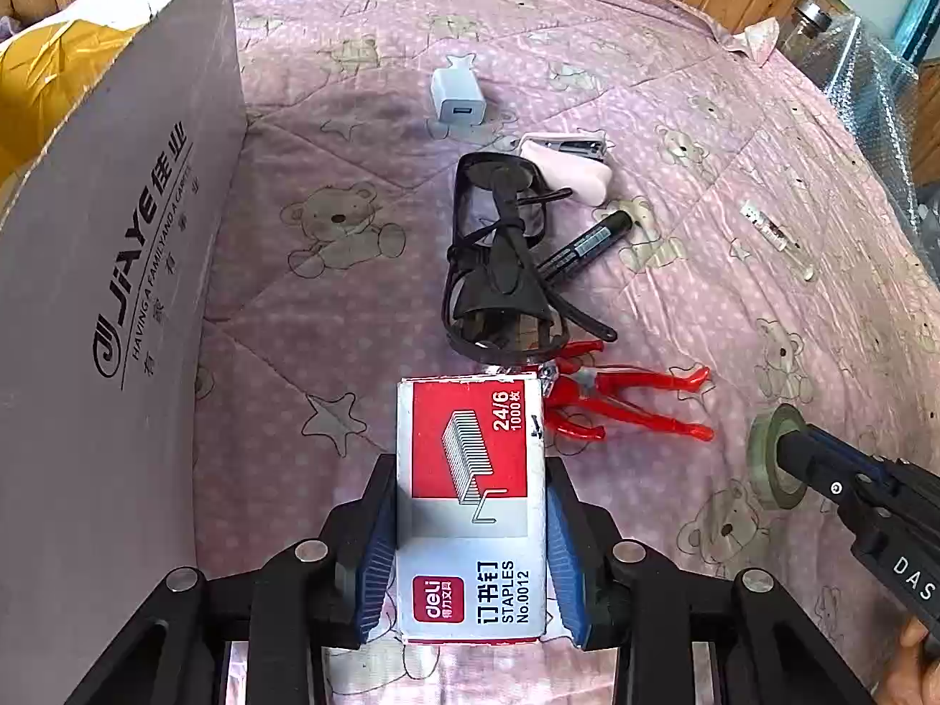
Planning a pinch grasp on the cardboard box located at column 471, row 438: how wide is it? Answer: 36 millimeters
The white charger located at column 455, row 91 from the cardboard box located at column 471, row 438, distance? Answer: 243 millimeters
